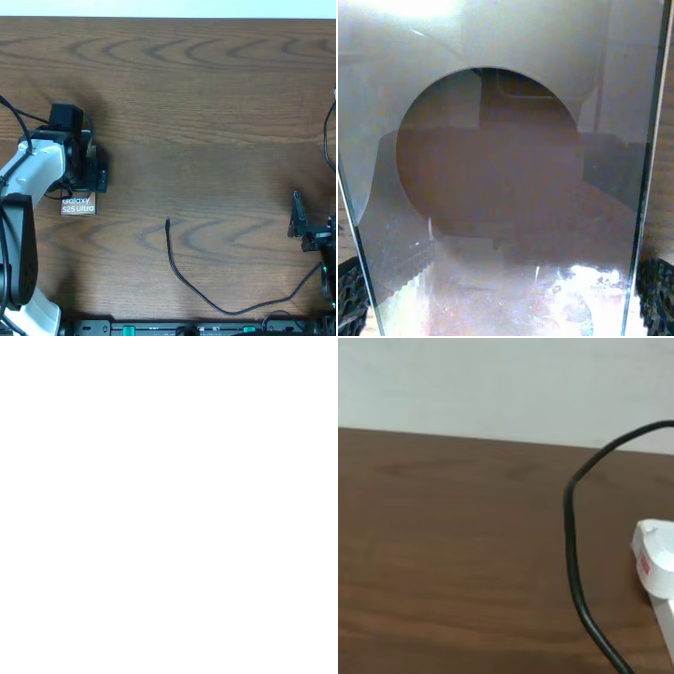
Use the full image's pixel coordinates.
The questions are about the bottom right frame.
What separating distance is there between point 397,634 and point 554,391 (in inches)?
14.42

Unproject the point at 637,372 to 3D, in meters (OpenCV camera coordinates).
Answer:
(0.150, -0.154, 0.575)

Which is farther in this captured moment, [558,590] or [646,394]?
[646,394]

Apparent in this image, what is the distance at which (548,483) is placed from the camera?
1.713 ft

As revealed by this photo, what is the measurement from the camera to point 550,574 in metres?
0.393

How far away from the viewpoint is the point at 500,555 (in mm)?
407

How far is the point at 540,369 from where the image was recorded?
0.571 metres

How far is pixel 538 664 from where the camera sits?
314 millimetres

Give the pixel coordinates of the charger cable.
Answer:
[590, 615]

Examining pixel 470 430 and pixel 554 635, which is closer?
pixel 554 635

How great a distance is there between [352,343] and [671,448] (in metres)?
0.405

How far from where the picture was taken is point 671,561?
337mm

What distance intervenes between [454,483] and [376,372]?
0.179 metres

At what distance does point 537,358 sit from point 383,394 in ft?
0.614

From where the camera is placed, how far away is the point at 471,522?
0.447m

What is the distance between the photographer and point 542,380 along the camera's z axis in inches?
22.77

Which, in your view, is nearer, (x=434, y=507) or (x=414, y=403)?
(x=434, y=507)

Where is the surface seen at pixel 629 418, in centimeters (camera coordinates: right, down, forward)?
(14.8, -10.5, 60.3)
